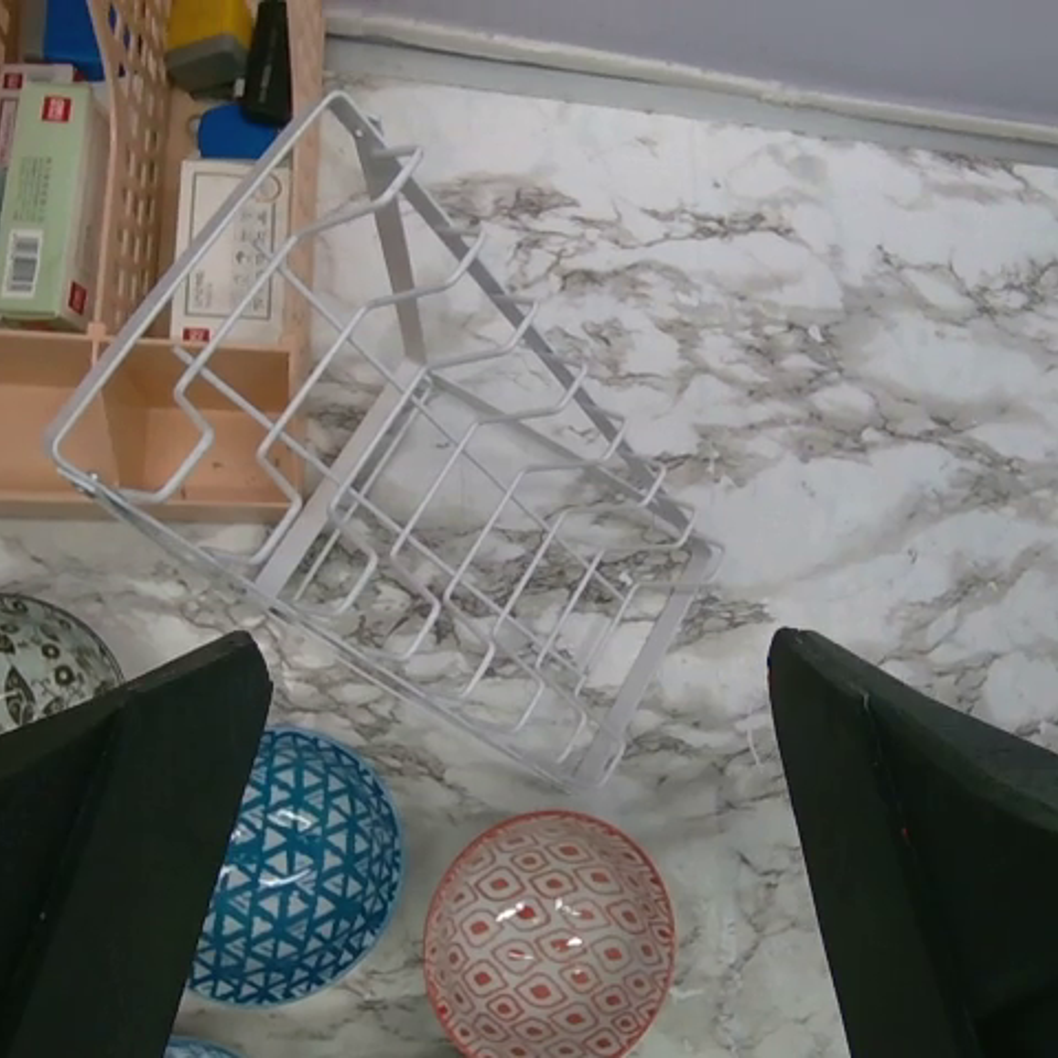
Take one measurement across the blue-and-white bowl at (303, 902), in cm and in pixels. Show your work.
Physical span ≈ 10.9 cm
Edge pixels: (271, 1003), (350, 753)
Span in pixels = √((350 - 271)² + (1003 - 753)²) = 262 px
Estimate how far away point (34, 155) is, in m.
0.391
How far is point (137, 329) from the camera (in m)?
0.266
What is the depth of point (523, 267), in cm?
51.6
